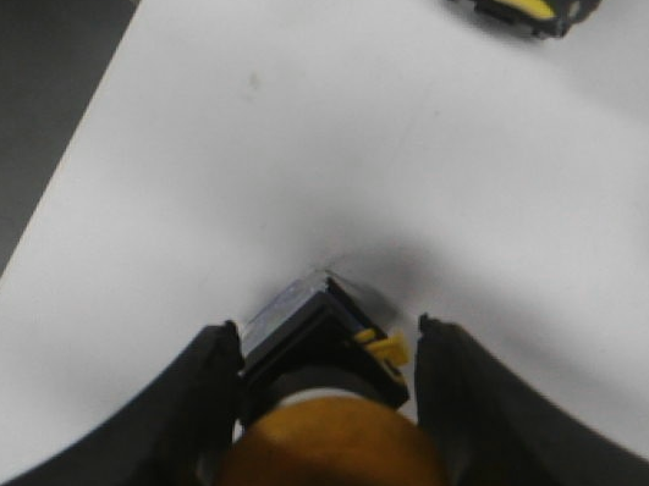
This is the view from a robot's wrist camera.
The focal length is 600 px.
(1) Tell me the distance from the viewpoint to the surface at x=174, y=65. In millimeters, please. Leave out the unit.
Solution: 157
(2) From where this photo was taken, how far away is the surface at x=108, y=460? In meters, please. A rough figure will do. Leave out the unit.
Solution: 0.07
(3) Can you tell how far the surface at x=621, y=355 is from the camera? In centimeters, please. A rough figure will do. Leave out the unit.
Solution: 16
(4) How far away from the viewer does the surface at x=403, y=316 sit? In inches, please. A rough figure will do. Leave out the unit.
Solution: 6
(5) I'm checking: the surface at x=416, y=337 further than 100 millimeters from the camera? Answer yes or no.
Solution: yes
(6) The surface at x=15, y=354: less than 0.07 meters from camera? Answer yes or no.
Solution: no
